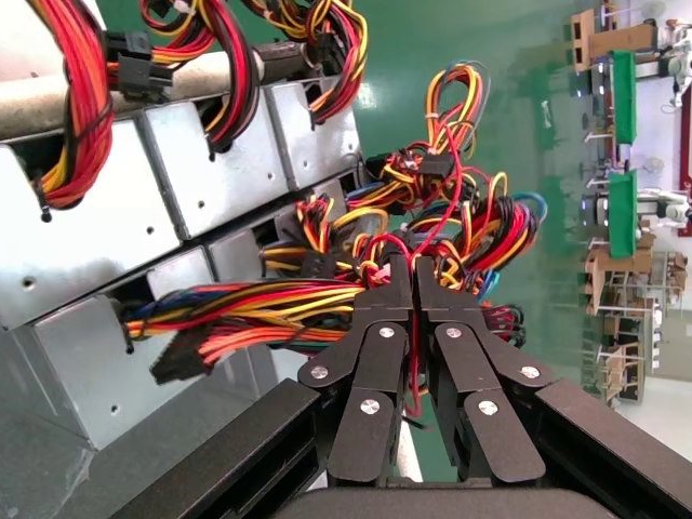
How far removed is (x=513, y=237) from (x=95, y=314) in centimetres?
19.5

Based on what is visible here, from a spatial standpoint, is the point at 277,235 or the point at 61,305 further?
the point at 277,235

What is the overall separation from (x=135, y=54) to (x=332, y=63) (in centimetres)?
16.3

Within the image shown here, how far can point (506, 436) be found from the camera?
0.261 ft

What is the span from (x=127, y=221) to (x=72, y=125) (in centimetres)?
4.5

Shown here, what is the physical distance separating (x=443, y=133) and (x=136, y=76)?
0.220 meters

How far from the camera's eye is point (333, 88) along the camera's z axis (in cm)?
30.3

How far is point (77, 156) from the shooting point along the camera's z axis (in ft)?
0.596

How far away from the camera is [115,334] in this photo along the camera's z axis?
204 millimetres

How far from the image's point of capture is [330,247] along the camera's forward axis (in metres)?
0.273

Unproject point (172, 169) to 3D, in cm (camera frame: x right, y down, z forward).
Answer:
(-7.9, -4.1, 22.3)

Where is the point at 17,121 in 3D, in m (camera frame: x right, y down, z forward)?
(-0.125, -0.053, 0.190)

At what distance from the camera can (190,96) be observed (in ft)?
0.788

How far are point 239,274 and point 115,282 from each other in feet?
0.223

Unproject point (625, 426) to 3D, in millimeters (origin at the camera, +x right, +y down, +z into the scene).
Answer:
(50, 30, 80)

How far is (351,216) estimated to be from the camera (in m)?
0.285

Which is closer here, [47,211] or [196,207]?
[47,211]

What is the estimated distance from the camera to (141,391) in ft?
0.704

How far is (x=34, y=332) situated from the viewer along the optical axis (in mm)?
180

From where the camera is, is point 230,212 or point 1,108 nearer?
point 1,108

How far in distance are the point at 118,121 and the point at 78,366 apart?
0.333ft
